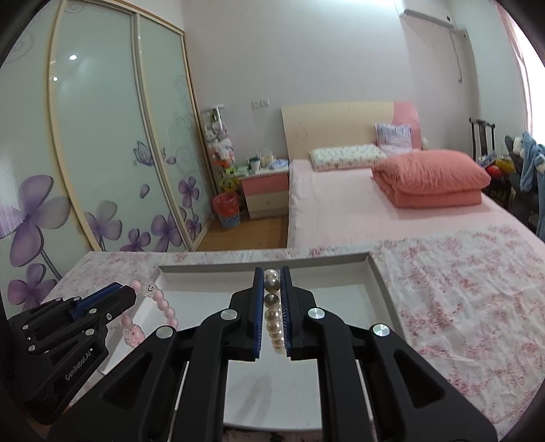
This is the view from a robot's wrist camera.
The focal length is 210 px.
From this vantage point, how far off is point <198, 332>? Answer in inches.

The camera is 2.5 inches from point <198, 332>.

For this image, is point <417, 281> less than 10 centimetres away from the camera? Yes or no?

no

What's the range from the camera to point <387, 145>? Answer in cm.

172.4 centimetres from the camera.

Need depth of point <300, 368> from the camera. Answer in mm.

Its depth is about 168 millimetres.

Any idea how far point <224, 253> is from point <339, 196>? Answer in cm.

My estimate is 100.1 centimetres.

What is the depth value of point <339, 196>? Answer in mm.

It's 1220 millimetres away.

